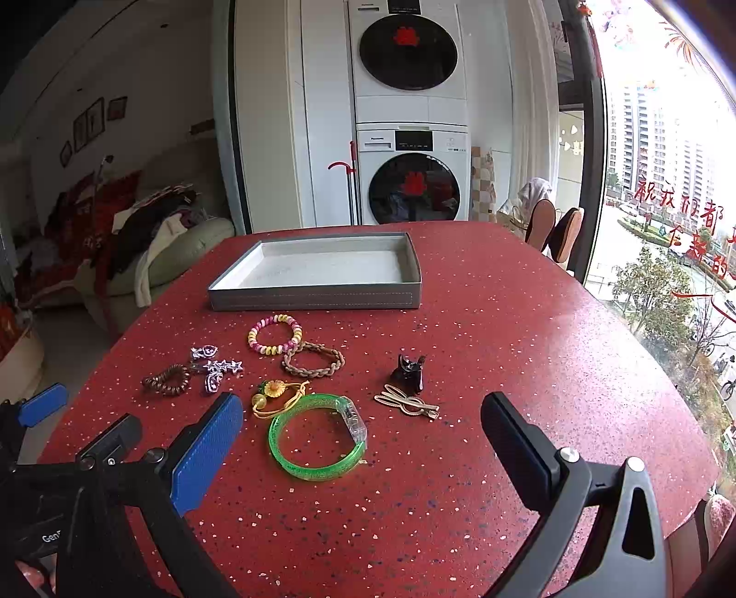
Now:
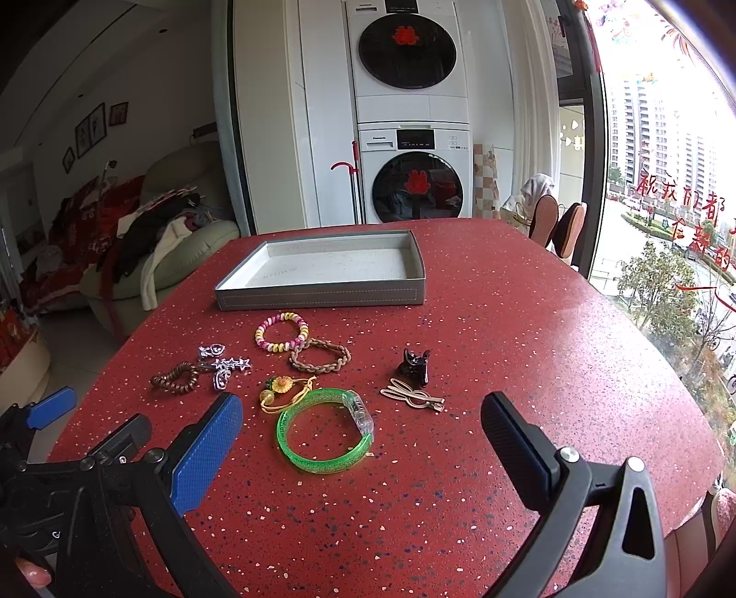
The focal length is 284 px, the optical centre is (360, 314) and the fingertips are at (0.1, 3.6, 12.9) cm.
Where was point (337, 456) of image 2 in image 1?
[330, 463]
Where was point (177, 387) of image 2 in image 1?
[169, 388]
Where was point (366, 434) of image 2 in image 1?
[359, 441]
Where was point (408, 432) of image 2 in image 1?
[401, 440]
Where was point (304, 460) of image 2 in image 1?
[295, 466]
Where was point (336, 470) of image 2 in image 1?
[329, 478]
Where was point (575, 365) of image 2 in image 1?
[571, 372]
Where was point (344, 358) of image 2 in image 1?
[337, 363]
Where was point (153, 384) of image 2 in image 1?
[144, 385]
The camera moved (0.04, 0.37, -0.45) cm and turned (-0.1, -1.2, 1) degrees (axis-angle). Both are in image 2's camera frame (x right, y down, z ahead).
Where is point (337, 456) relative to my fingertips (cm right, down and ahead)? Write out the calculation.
In image 1: (330, 463)
Lens distortion: too large to triangulate
Depth by eye ≈ 18.9 cm
Right of the camera ≈ -1.7 cm
Down from the camera ≈ 10.4 cm
Offset = (right, down, depth) - fingertips = (-1.7, 10.4, 18.9) - (0.1, 3.6, 12.9) = (-1.8, 6.8, 6.0) cm
Between the fingers? no
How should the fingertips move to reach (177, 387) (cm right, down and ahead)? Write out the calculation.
In image 1: (169, 388)
Lens distortion: too large to triangulate
Depth by eye ≈ 23.9 cm
Right of the camera ≈ -18.6 cm
Down from the camera ≈ 7.4 cm
Offset = (right, down, depth) - fingertips = (-18.6, 7.4, 23.9) - (0.1, 3.6, 12.9) = (-18.7, 3.8, 11.0) cm
Between the fingers? no
